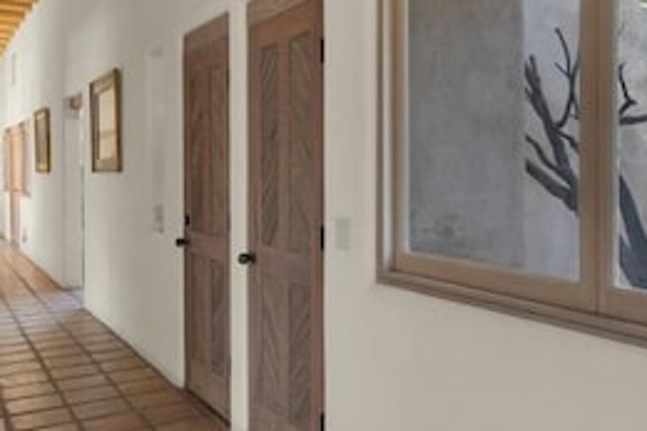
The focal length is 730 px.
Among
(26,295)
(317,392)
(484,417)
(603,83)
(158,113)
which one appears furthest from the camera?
(26,295)

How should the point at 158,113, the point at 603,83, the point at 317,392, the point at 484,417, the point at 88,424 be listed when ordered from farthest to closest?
1. the point at 158,113
2. the point at 88,424
3. the point at 317,392
4. the point at 484,417
5. the point at 603,83

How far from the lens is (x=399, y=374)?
235 cm

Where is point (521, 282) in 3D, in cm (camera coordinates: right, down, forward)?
(52, 17, 184)

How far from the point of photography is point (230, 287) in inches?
149

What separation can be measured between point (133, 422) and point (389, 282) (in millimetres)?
2068

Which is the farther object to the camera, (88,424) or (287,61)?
(88,424)

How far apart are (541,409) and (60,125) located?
7363 mm

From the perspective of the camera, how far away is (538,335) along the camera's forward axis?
174cm

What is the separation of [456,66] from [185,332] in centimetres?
274

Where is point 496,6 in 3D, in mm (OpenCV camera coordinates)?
(521, -623, 2113)

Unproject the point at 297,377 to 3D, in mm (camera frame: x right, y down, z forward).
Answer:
(-86, 669, 3130)

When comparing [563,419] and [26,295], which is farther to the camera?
[26,295]

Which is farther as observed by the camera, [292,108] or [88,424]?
[88,424]

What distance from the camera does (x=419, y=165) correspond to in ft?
7.81

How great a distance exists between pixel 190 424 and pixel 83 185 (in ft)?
13.4

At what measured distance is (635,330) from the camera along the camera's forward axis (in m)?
1.46

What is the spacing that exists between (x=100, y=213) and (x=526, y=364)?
5.18 m

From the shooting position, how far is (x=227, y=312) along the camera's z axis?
388 centimetres

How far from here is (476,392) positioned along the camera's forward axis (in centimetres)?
197

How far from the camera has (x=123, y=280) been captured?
5731mm

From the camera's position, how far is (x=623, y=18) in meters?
1.59

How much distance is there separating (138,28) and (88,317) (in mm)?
2623
